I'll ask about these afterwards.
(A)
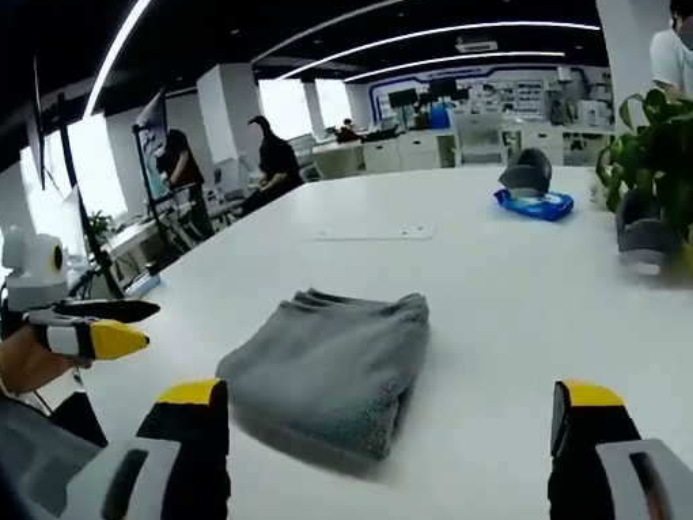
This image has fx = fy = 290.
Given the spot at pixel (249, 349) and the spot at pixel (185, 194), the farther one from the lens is the spot at pixel (185, 194).
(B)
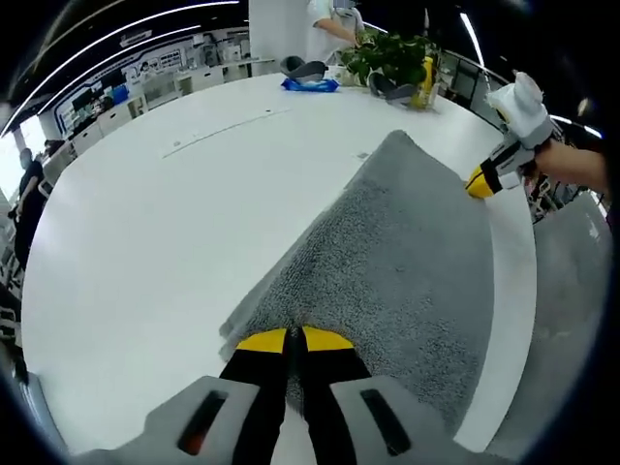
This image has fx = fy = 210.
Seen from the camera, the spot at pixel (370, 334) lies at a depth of 108 mm.
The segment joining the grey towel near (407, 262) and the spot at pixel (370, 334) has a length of 62 mm.
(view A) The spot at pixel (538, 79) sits 4336 mm from the camera.
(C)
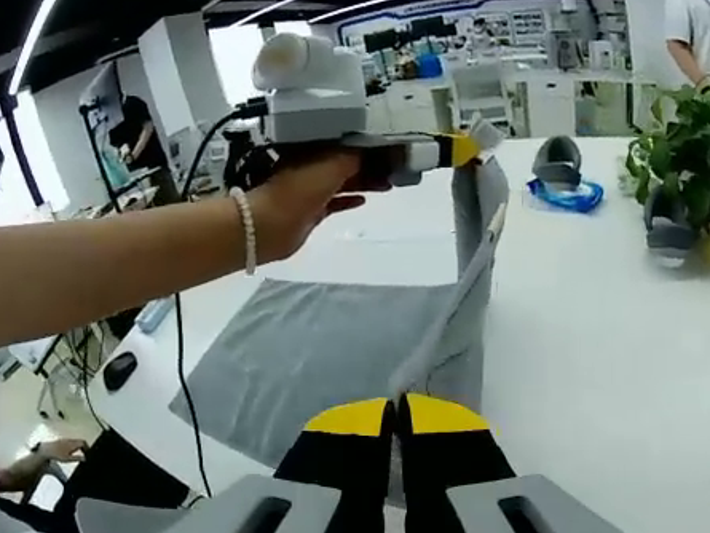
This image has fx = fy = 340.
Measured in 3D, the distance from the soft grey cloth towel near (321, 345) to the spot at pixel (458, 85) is 2632 mm.
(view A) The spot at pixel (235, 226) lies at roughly 959 mm from the camera.
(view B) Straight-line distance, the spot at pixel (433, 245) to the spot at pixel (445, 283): 35 mm.
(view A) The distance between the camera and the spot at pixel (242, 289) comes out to 508 mm.
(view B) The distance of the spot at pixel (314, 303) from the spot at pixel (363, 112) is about 457 mm.
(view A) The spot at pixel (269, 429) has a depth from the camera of 232 mm.
